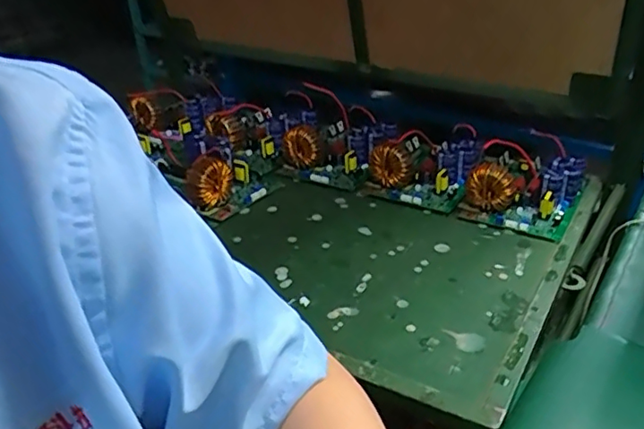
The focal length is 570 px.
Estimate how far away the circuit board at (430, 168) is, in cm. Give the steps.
Opposite edges: (370, 154), (481, 154)
Physical span ≈ 16.4 cm
Span in the image = 481 - 370 = 111 px
Distance = focal length × physical span / span in the image = 570 × 16.4 / 111 = 84.2 cm
